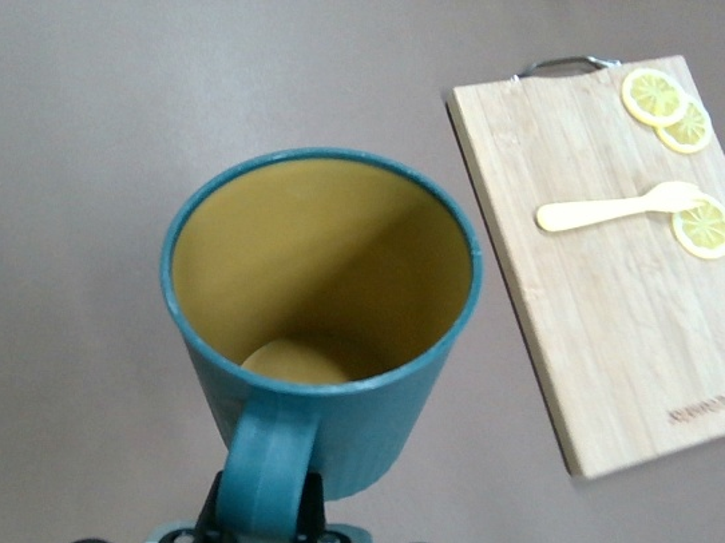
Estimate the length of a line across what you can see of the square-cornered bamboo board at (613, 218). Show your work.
True size: about 32.2 cm
Edge pixels: (567, 76), (688, 445)
Apparent size = sqrt((688 - 567)^2 + (445 - 76)^2) = 388 px
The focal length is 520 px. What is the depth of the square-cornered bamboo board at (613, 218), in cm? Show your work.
Depth = focal length * true size / apparent size = 520 * 32.2 / 388 = 43.2 cm
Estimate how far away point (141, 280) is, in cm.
37.3
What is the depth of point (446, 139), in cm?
43.8
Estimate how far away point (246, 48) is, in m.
0.427
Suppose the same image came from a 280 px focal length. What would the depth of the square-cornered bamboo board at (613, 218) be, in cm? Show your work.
Depth = focal length * true size / apparent size = 280 * 32.2 / 388 = 23.2 cm
